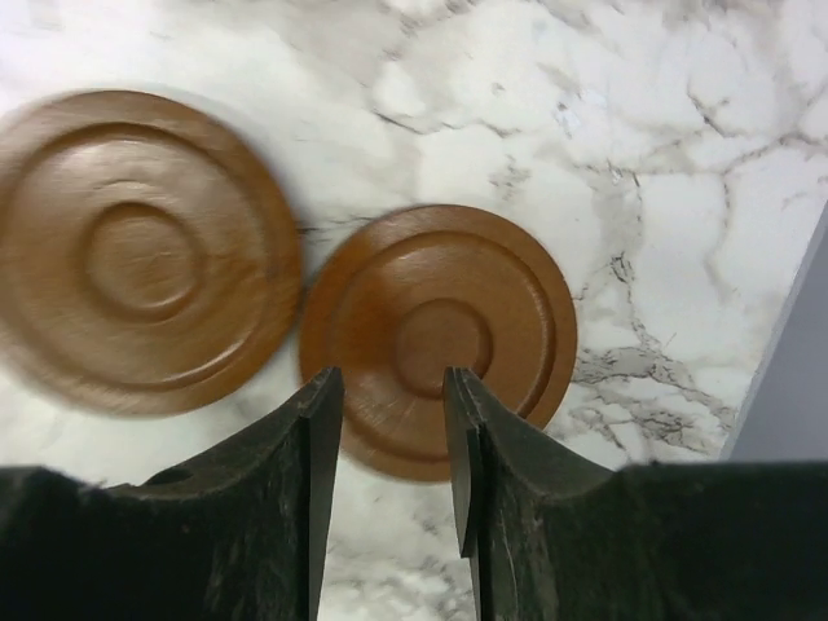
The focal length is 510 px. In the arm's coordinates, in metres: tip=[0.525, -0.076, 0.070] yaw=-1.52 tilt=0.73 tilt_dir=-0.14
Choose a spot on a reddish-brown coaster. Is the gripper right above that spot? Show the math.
Reddish-brown coaster: pixel (440, 338)
Going straight down, the gripper lands at: (377, 342)
Offset right in the image ≈ 0.025 m
Offset up in the image ≈ 0.001 m
Image right, in the arm's axes = (cos(yaw), sin(yaw)) = (cos(-1.52), sin(-1.52)) = (0.051, -0.999)
Image up, in the arm's axes = (-sin(yaw), cos(yaw)) = (0.999, 0.051)
Move = offset right × image right + offset up × image up = 0.025 × (0.051, -0.999) + 0.001 × (0.999, 0.051) = (0.002, -0.025) m
New position = tip + move = (0.525, -0.076) + (0.002, -0.025) = (0.527, -0.101) m
Length of the move = √(0.002² + (-0.025)²) = 0.025 m
Lined up (within 0.02 m)? 0.025 ≥ 0.02, so no
